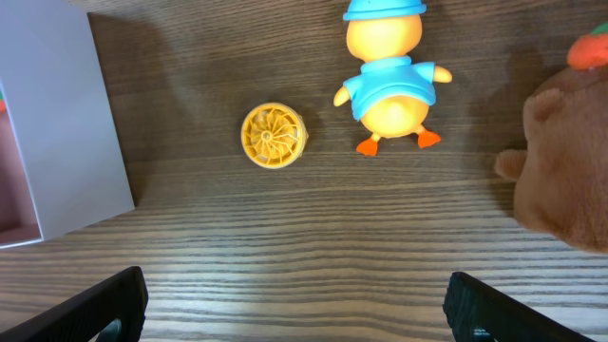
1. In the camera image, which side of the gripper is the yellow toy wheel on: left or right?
left
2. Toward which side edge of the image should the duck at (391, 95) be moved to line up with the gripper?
left
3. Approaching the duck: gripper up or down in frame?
up
